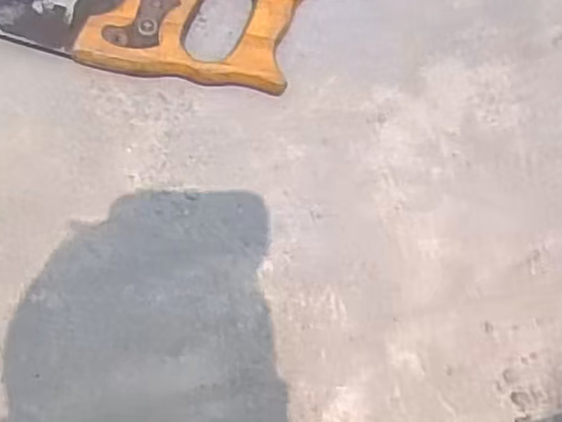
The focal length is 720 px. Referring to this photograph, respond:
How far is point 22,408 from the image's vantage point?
0.43m

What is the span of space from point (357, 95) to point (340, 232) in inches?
4.09

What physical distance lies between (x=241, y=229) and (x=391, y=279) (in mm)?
102

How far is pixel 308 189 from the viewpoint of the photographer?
501 mm

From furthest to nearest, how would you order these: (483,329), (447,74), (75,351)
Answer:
(447,74) > (483,329) > (75,351)

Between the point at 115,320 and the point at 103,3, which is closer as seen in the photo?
the point at 115,320

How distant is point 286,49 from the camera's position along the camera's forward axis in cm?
52.7

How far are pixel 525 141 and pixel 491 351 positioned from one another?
15.3 centimetres

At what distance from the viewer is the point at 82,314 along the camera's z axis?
17.62 inches

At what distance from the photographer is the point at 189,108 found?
0.50m

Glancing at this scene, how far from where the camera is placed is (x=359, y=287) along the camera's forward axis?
1.596ft

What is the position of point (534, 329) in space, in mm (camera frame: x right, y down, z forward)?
(158, 74, 500)

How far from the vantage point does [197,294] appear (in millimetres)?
464

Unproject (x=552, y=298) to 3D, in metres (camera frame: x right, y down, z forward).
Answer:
(0.173, 0.055, 0.510)

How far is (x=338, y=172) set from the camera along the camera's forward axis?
508 mm

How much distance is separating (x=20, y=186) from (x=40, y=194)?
0.61 inches

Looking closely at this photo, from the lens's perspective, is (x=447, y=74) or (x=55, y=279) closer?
(x=55, y=279)

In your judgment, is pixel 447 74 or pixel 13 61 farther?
pixel 447 74

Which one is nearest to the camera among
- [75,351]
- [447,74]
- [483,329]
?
[75,351]

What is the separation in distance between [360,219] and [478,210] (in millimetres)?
81

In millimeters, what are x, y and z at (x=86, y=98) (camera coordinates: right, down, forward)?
(-137, -79, 489)

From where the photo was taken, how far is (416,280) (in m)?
0.49

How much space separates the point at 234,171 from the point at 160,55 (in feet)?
0.31
